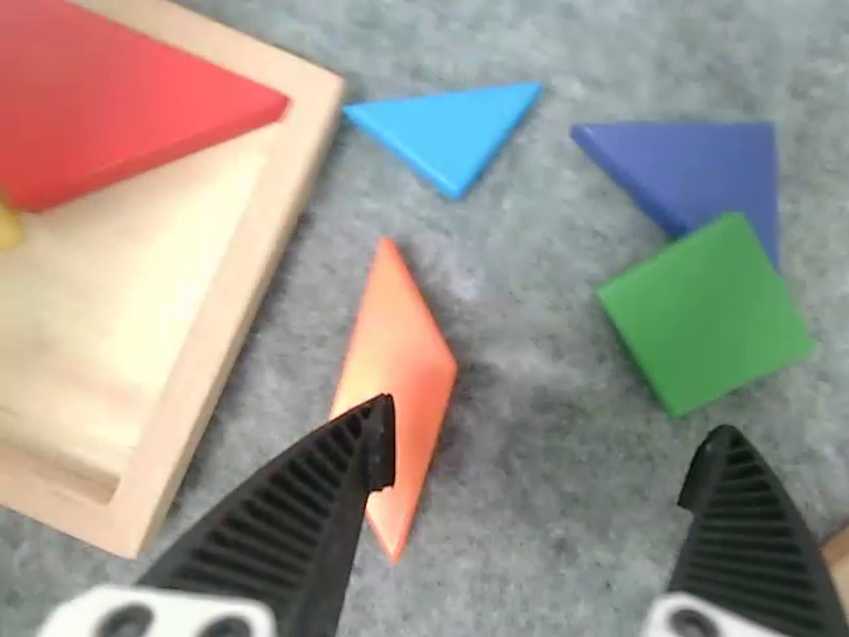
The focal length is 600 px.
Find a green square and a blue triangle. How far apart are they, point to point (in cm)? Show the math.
Green square: at (706, 317), depth ≈ 13.8 cm
Blue triangle: at (449, 133), depth ≈ 14.3 cm
Offset in the image plane ≈ 7.4 cm
Depth offset = 14.3 - 13.8 = 0.5 cm
Distance = √(offset in the image plane² + depth offset²) = √(7.4² + 0.5²) = 7.4 cm
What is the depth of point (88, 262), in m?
0.146
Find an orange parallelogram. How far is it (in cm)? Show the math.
Position in the image: (399, 357)
Edge pixels: (339, 386), (444, 415)
Size in pixels = √((444 - 339)² + (415 - 386)²) = 109 px
Physical size ≈ 2.5 cm
Depth = focal length · physical size / size in pixels = 600 · 2.5 / 109 = 13.8 cm
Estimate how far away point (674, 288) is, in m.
0.138
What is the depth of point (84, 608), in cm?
7.0
